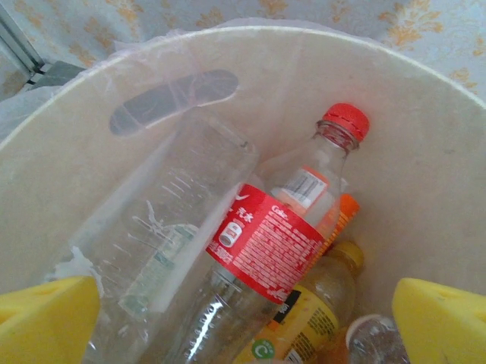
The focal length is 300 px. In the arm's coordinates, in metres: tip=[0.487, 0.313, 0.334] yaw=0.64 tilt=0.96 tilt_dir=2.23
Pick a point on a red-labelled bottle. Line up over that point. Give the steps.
Red-labelled bottle: at (266, 239)
Going straight down, the gripper lands at: (250, 311)
Gap right in the picture ≈ 0.008 m
Gap up in the picture ≈ 0.033 m
Picture right, in the arm's axes = (cos(yaw), sin(yaw)) = (cos(0.64), sin(0.64)) = (0.802, 0.597)
Picture up, in the arm's axes = (-sin(yaw), cos(yaw)) = (-0.597, 0.802)
Move = gap right × picture right + gap up × picture up = 0.008 × (0.802, 0.597) + 0.033 × (-0.597, 0.802) = (-0.013, 0.031) m
New position = tip + move = (0.487, 0.313) + (-0.013, 0.031) = (0.474, 0.344) m
Length of the move = √((-0.013)² + 0.031²) = 0.034 m
Lined up already (within 0.02 m)? 0.034 ≥ 0.02, so no
